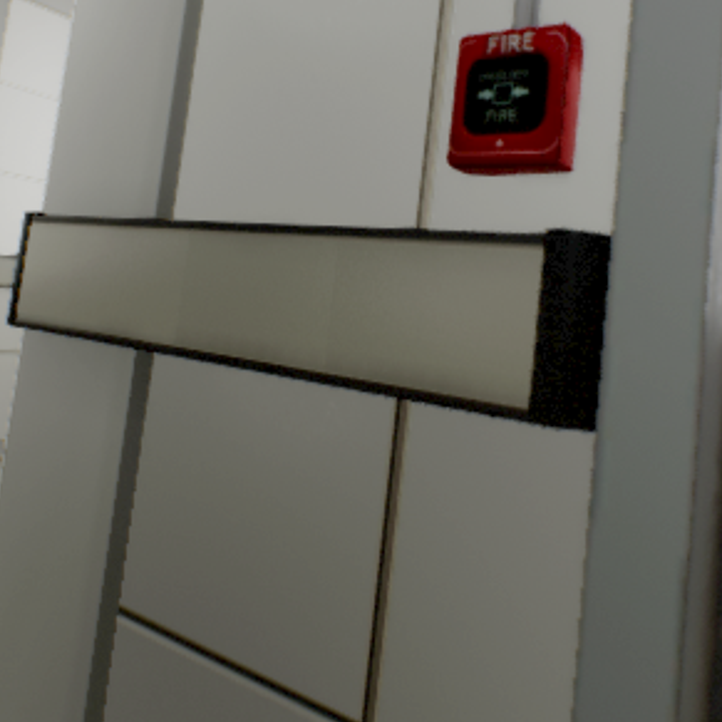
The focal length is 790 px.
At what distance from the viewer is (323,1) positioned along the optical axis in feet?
3.22

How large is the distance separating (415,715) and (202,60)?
34.6 inches

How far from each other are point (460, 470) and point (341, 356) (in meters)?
0.18

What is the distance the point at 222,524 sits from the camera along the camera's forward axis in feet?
3.48

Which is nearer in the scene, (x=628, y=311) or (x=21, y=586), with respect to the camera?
(x=628, y=311)

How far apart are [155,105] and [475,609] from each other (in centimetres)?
80

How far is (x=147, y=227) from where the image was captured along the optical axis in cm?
109

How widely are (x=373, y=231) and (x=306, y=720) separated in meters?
0.56

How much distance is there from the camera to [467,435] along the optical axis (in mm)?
856

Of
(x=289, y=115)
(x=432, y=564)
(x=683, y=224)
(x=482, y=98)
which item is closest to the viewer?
(x=683, y=224)

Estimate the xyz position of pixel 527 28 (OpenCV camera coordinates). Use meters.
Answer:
(0.17, -0.34, 0.77)

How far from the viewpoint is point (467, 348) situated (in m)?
0.80

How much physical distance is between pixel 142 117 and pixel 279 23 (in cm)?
26

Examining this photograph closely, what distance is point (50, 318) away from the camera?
3.97 feet

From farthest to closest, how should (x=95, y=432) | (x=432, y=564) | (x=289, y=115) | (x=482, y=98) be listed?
(x=95, y=432)
(x=289, y=115)
(x=432, y=564)
(x=482, y=98)

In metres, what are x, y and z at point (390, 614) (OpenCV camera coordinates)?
(0.03, 0.26, 0.91)

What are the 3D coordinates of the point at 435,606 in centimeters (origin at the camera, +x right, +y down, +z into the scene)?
(8, 25, 88)

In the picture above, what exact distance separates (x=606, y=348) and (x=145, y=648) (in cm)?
76

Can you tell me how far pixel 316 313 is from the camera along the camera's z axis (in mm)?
911

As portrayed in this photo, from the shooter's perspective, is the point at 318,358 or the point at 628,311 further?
the point at 318,358

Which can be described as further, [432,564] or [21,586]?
[21,586]

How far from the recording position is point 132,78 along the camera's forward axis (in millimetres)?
1160

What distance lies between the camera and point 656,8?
71cm
